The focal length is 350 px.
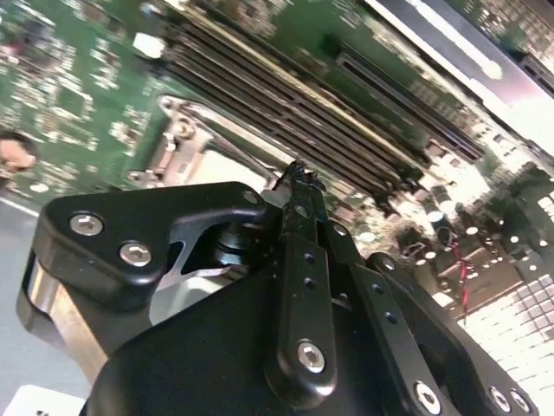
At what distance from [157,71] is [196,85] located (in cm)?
2.0

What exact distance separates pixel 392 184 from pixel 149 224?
0.146m

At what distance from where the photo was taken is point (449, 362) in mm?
88

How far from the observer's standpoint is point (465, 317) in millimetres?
209

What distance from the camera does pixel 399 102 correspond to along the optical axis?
15.9 centimetres

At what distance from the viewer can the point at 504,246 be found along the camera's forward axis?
0.670ft

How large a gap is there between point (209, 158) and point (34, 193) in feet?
0.432

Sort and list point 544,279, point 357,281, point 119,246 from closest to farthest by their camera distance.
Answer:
point 119,246, point 357,281, point 544,279

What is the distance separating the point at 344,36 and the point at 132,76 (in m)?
0.105

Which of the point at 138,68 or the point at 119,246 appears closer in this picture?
the point at 119,246

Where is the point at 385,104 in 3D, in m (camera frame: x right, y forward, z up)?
(0.054, 0.166, 0.050)

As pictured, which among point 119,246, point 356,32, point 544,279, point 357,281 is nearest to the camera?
point 119,246

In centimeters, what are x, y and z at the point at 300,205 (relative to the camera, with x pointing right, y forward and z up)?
(0.9, 12.4, 0.0)

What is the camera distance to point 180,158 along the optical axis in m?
0.191

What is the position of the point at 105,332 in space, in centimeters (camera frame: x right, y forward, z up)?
(-3.2, 6.4, -2.4)

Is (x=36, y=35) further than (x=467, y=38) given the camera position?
Yes

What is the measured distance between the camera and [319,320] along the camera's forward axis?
72mm

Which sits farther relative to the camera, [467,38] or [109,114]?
[109,114]

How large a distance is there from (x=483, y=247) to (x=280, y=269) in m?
0.170

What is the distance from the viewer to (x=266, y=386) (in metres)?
0.061

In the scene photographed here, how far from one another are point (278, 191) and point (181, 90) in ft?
0.262

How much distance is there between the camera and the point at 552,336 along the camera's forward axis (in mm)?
171

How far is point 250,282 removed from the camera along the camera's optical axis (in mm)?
82
